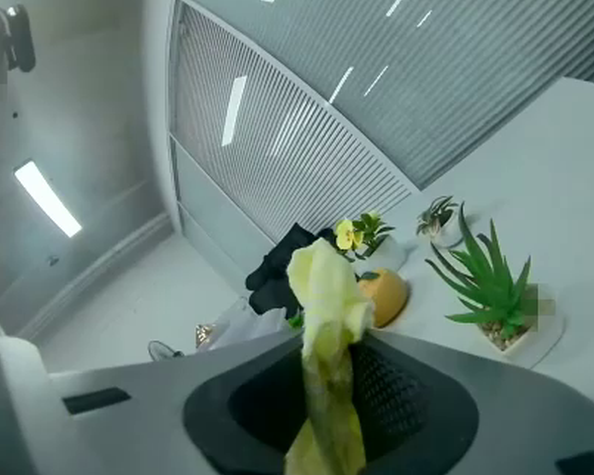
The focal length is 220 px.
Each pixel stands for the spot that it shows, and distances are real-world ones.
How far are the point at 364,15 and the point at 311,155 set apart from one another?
58.8cm

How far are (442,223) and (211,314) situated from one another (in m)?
3.613

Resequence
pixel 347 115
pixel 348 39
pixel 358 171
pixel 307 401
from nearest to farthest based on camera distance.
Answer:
1. pixel 307 401
2. pixel 348 39
3. pixel 347 115
4. pixel 358 171

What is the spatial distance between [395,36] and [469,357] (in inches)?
30.76

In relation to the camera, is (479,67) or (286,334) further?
(479,67)

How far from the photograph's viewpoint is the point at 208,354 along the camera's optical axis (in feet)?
0.257

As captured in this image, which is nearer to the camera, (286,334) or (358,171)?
(286,334)

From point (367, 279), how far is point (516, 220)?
0.770 ft

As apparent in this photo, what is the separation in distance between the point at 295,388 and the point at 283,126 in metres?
1.033

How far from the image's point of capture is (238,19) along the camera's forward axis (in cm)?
72.5

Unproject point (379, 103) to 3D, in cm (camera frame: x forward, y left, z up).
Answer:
(63.3, -26.7, 44.8)

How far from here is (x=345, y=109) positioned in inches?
28.56

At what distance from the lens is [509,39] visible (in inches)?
10.82

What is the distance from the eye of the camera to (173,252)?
11.399 ft

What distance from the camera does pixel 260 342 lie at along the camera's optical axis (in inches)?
3.64

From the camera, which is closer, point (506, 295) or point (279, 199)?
point (506, 295)

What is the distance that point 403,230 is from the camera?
570mm

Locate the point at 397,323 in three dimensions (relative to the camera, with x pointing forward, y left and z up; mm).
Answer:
(298, -144, -130)

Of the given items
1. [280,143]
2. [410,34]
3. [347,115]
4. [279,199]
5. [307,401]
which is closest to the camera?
[307,401]

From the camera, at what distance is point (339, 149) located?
84.1cm

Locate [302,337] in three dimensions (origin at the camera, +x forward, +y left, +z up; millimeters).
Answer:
(98, -2, -45)

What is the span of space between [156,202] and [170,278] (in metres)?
1.161

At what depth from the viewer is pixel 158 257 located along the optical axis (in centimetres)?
336.7
